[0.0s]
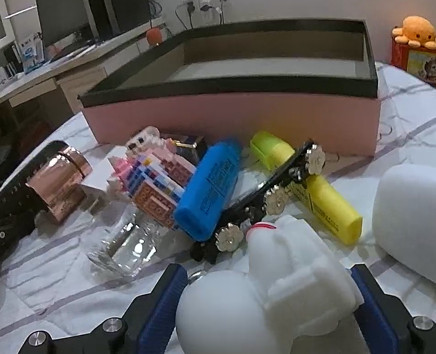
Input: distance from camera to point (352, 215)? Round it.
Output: About 12 centimeters.
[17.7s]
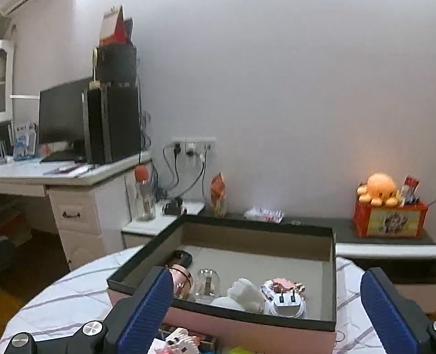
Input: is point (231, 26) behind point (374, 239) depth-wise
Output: Yes.
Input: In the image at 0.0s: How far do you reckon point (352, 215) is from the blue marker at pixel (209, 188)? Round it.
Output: About 7 centimeters.
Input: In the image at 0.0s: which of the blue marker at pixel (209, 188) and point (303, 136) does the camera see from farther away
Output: Point (303, 136).
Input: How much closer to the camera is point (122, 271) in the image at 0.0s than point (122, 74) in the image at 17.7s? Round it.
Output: 113 centimeters.
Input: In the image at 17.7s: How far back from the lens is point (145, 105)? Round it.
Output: About 150 centimeters.
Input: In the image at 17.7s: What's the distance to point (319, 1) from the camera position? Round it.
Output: About 112 centimeters.
